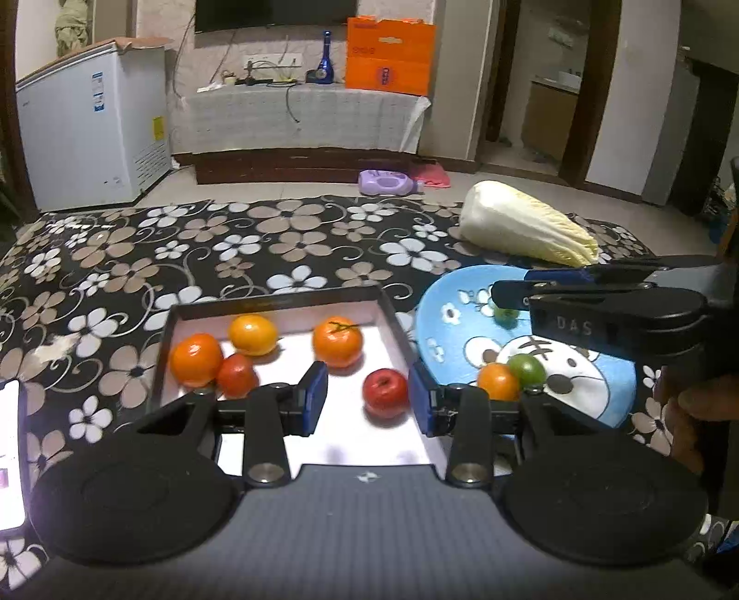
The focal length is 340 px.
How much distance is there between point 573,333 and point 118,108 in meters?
1.807

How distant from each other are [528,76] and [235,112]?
2.861 meters

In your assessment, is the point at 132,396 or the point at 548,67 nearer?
the point at 132,396

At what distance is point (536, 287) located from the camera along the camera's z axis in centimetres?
18.6

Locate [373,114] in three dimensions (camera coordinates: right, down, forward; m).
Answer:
(0.024, -0.847, 1.516)

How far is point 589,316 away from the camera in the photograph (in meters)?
0.124

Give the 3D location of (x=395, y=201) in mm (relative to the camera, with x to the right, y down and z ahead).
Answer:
(41, -137, 520)

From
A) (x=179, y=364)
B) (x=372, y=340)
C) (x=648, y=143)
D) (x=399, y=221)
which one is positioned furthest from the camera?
(x=648, y=143)

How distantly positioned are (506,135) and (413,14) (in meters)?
1.965

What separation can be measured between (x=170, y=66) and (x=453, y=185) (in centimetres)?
188.6

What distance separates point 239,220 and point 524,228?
0.369m

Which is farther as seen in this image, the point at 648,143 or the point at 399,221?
the point at 648,143

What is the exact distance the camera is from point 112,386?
0.716 feet

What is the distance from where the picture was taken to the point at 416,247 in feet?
1.372

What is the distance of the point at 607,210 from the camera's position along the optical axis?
81.18 inches

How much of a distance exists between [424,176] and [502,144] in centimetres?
173.8

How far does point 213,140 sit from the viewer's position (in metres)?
1.509

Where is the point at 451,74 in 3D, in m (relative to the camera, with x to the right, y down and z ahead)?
(0.493, -1.291, 1.730)

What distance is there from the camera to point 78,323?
262 millimetres

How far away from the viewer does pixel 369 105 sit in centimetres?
148.3

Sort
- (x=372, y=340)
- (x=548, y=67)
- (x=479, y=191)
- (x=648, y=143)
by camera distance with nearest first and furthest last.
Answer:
(x=372, y=340) → (x=479, y=191) → (x=648, y=143) → (x=548, y=67)

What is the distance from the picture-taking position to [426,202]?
1.751ft

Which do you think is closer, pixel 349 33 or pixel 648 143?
pixel 349 33
